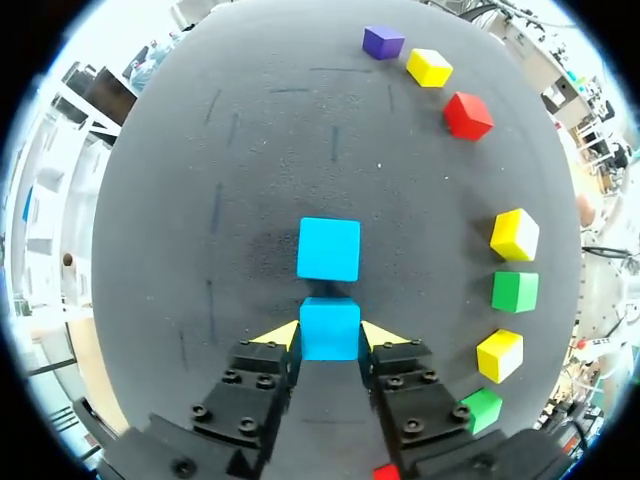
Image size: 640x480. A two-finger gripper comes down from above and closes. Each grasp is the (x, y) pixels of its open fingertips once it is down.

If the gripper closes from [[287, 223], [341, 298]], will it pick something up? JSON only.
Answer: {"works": true}

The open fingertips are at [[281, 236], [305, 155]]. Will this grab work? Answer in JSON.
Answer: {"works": false, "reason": "slips"}

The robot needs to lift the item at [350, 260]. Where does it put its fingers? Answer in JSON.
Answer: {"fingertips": [[286, 249], [371, 252]]}

